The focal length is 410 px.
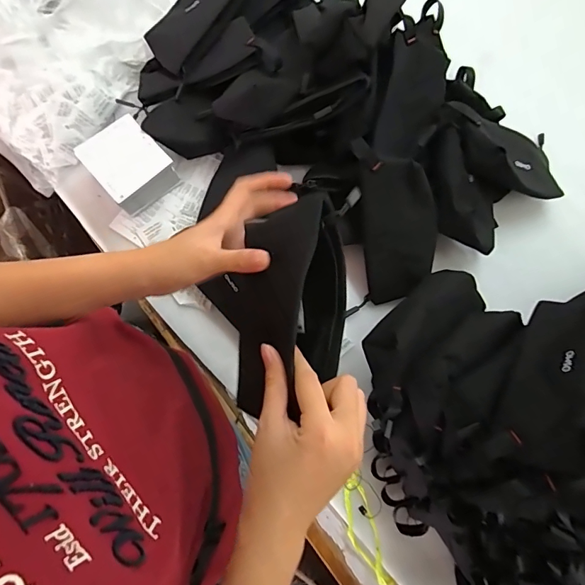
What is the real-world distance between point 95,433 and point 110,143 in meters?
0.422

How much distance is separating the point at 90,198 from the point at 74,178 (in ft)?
0.116

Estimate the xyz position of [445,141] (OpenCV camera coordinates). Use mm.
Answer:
(205, -202, 550)

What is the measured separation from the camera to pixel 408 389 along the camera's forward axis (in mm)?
450

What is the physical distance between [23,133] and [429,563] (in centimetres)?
77.7

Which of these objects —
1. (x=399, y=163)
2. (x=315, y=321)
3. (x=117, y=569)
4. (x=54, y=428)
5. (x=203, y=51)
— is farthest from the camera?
(x=203, y=51)

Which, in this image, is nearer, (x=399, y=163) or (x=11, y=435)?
(x=11, y=435)

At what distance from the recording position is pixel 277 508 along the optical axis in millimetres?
280

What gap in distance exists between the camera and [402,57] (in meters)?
0.546

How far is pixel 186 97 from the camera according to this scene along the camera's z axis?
0.580m

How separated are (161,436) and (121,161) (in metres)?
0.380

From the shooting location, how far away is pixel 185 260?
1.076ft

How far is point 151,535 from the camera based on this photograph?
0.829 ft

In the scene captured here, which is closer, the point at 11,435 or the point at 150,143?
the point at 11,435

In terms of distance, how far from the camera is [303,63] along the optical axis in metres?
0.529

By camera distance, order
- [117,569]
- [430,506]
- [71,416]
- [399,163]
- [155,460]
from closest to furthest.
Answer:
1. [117,569]
2. [71,416]
3. [155,460]
4. [430,506]
5. [399,163]

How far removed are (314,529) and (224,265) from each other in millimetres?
393

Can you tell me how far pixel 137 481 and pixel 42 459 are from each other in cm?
7.6

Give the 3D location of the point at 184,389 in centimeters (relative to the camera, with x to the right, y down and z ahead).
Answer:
(-10.4, 9.4, 39.7)

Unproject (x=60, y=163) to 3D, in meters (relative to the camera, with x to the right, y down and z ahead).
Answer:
(-0.336, -0.186, 0.596)

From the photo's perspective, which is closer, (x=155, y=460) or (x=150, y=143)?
(x=155, y=460)

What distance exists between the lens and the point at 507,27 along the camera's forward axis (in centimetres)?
77.0

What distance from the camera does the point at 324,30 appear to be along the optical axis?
1.635 ft
